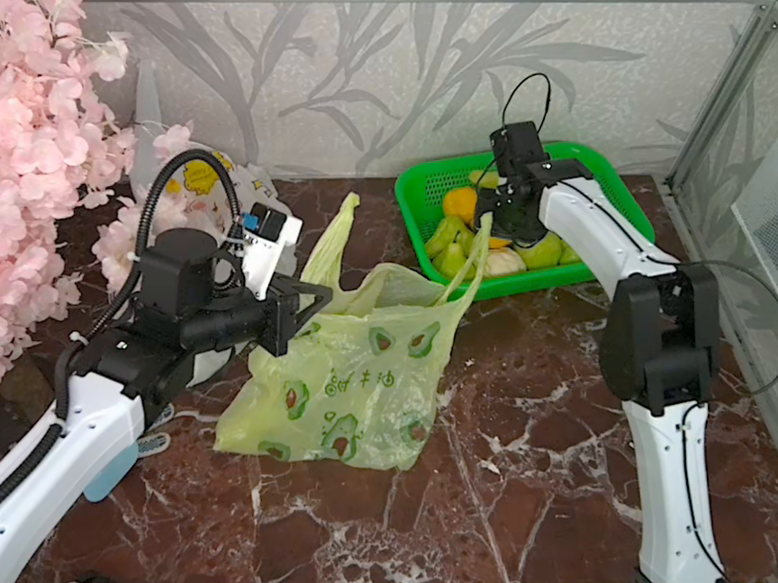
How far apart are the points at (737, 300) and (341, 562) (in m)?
0.791
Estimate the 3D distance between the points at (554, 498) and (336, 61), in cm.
72.6
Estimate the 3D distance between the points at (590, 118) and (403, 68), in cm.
35.8
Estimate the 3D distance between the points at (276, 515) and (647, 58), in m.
0.909
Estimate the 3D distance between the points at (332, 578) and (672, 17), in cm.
94.6
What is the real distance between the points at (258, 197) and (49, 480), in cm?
63.0
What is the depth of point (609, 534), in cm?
83.8
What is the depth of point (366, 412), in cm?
81.3
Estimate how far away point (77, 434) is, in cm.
50.0
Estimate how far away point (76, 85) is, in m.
0.581
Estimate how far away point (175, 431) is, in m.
0.924
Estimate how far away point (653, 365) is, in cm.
62.3
